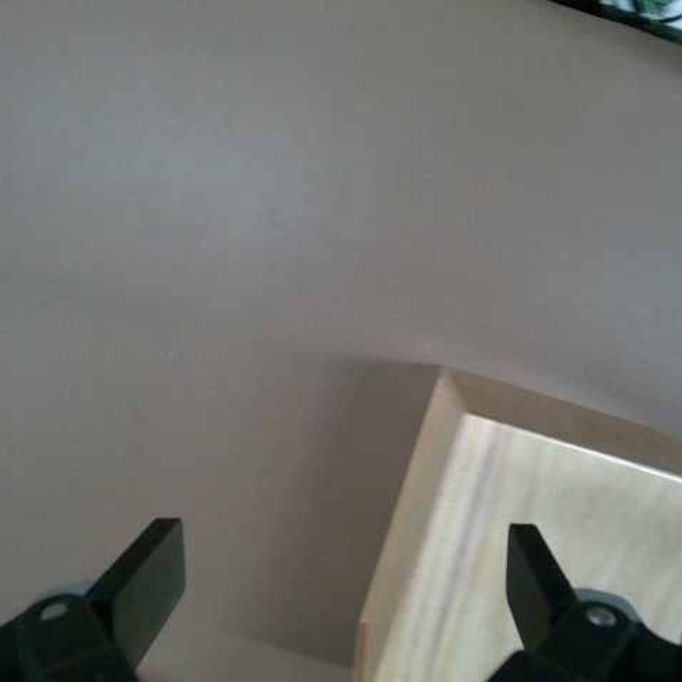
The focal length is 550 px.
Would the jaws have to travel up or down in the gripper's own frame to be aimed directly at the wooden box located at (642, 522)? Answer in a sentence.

In the end effector's frame, pointing straight at the wooden box located at (642, 522) requires the gripper to move down.

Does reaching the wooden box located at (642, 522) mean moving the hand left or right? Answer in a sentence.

Relative to the end effector, the wooden box located at (642, 522) falls on the right.

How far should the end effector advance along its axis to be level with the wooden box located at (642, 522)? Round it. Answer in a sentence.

Along the tool axis, the wooden box located at (642, 522) sits beyond the tool tip by 27 cm.

